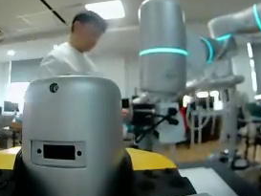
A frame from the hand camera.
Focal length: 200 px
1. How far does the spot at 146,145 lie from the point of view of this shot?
38.2 centimetres.
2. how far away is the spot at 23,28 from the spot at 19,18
About 48.2 centimetres.
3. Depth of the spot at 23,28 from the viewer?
Looks like 356.2 centimetres.
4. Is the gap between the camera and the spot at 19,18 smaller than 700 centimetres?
Yep.
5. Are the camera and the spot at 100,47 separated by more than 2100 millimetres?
Yep.
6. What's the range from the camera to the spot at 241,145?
335.5 centimetres from the camera.
